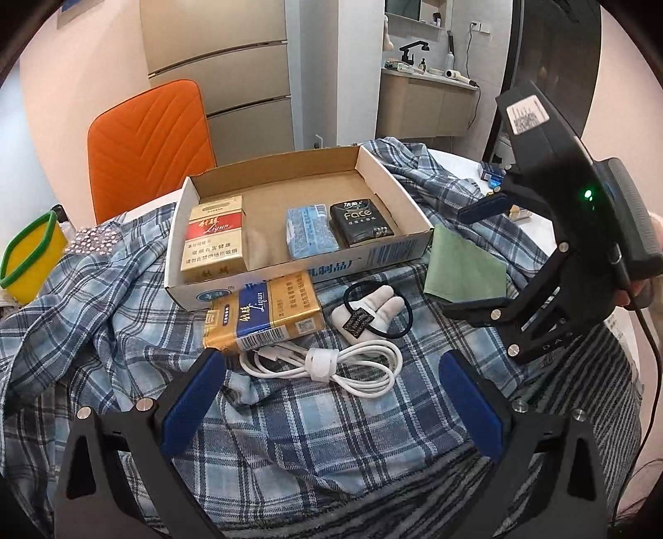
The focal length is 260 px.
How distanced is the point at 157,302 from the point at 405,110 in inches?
56.57

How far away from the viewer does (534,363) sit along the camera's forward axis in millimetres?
162

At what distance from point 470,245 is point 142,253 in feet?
1.16

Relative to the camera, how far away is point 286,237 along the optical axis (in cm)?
26.2

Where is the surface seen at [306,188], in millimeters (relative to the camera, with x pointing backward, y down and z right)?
(-318, -115, -32)

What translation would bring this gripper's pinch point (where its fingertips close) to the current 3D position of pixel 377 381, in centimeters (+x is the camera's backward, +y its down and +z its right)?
(-3.1, 3.7, 3.2)

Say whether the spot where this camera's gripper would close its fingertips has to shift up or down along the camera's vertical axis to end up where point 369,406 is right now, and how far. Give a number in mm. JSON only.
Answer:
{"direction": "down", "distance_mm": 56}

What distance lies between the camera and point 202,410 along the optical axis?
80mm

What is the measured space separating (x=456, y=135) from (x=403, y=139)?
1.621 feet

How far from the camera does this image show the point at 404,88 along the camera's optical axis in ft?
3.33

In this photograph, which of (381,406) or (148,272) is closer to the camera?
(381,406)

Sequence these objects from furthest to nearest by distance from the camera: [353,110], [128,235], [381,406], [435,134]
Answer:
[435,134] → [353,110] → [128,235] → [381,406]

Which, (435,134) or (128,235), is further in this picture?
(435,134)

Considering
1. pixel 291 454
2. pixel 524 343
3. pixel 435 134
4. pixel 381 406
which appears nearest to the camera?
pixel 524 343

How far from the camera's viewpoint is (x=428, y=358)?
0.602 feet

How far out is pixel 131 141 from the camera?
388mm

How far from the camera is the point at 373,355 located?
0.17m

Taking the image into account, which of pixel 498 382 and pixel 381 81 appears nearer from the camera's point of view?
pixel 498 382

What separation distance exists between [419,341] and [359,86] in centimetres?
122.2

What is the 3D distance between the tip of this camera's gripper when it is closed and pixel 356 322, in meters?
0.05

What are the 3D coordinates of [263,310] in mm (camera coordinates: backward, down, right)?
(-174, 24, -47)

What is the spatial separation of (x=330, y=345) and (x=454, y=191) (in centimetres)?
23.3

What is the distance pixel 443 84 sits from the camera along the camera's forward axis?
106.2 cm

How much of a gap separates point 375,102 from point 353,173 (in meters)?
1.04

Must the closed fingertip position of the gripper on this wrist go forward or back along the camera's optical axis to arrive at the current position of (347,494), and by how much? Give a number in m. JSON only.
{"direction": "back", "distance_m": 0.018}

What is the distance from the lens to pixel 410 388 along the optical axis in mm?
169

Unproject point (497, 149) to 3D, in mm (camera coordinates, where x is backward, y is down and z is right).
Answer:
(-1705, -1132, 1492)
